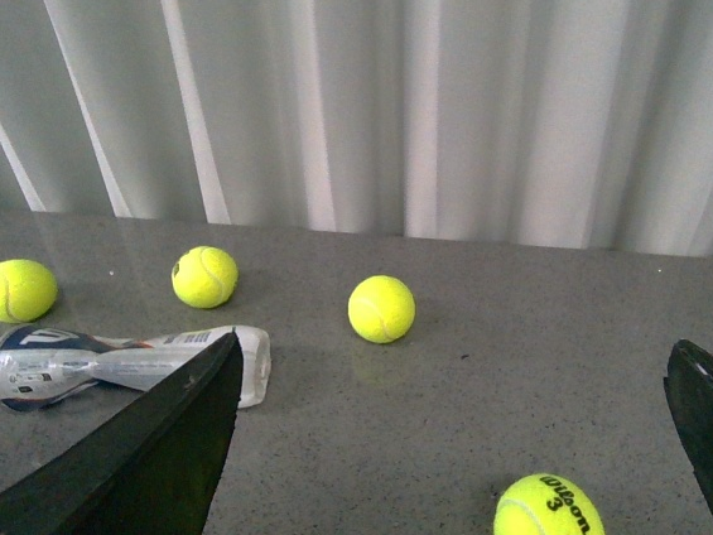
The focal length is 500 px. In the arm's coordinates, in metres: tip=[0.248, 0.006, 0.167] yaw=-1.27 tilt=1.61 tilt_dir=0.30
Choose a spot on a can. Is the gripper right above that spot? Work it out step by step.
Can: at (133, 360)
Spot straight below the gripper: below the image
Error right in the image ≈ -0.231 m
Error up in the image ≈ 0.230 m
Image right, in the arm's axes = (cos(yaw), sin(yaw)) = (cos(-1.27), sin(-1.27)) = (0.296, -0.955)
Image up, in the arm's axes = (-sin(yaw), cos(yaw)) = (0.955, 0.296)
Move = error right · image right + error up · image up = -0.231 · (0.296, -0.955) + 0.230 · (0.955, 0.296) = (0.151, 0.289) m
Goal = tip + move = (0.248, 0.006) + (0.151, 0.289) = (0.399, 0.295) m
Distance to move = √(0.151² + 0.289²) = 0.326 m
Lined up (within 0.02 m)? 0.326 ≥ 0.02, so no
